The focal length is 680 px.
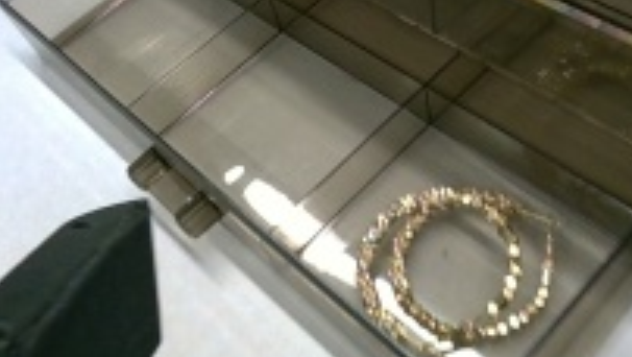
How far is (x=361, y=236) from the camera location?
0.195 metres

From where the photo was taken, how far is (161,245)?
0.685 feet

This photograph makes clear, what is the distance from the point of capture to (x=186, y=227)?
0.190 metres

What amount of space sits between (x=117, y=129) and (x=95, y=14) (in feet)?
0.216

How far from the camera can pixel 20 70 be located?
27.2 cm

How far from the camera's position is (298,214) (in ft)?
0.669

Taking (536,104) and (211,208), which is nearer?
(536,104)

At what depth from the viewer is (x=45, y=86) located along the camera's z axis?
26.3cm

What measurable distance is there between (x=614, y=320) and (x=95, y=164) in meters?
0.169

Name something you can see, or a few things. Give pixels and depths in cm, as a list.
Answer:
- drawer (211,82): 24.4 cm

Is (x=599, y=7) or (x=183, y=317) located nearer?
(x=599, y=7)

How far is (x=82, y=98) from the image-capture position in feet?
0.836

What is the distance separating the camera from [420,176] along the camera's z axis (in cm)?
20.2

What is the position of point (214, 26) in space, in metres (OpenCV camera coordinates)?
(-0.038, -0.058, 0.262)

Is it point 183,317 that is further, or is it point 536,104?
point 183,317

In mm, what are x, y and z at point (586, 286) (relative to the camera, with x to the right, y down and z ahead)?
(58, 23, 141)

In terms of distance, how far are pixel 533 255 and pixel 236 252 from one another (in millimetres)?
85
